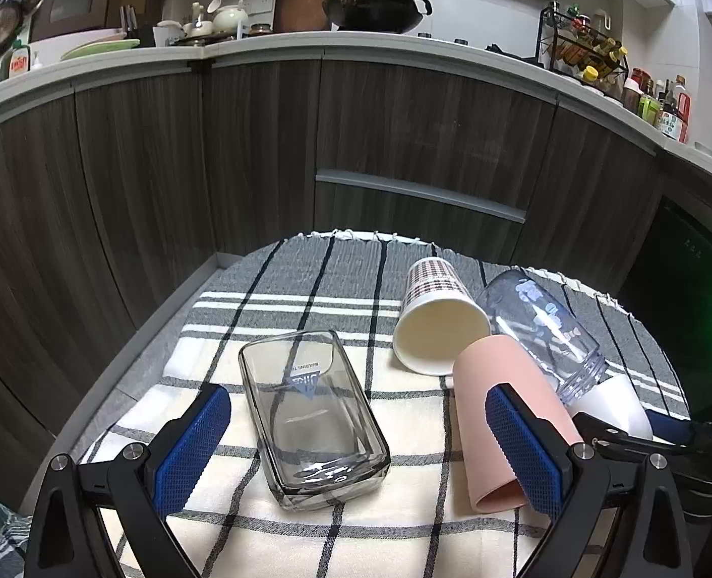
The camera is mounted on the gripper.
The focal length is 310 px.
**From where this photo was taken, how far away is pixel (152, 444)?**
Close to 65 millimetres.

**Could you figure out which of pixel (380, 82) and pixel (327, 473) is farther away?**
Pixel (380, 82) is the more distant one.

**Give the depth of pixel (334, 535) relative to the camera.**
Depth: 133 millimetres.

